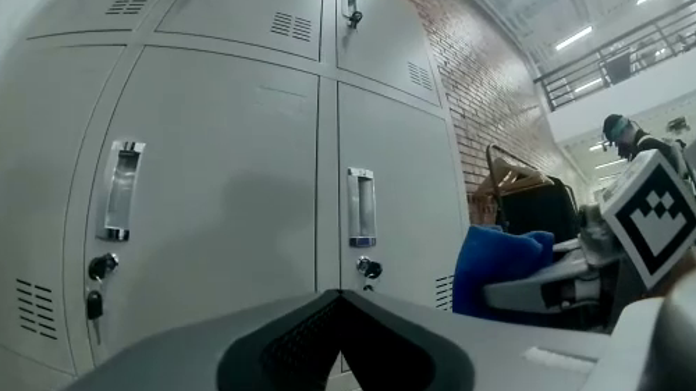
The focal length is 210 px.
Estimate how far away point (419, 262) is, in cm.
30.8
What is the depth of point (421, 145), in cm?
36.7
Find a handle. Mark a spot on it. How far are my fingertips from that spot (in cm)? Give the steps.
Where the fingertips would meet: pixel (356, 287), depth ≈ 11.0 cm
Handle: pixel (361, 180), depth ≈ 29.2 cm
Ahead = object depth - fingertip depth = 29.2 - 11.0 = 18.2 cm
Right of the fingertips ≈ 1.9 cm
Down from the fingertips ≈ -6.9 cm
Distance = √(ahead² + right² + down²) = √(18.2² + 1.9² + (-6.9)²) = 19.6 cm
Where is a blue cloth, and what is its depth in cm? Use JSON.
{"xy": [490, 256], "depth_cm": 15.5}
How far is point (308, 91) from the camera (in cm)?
28.6
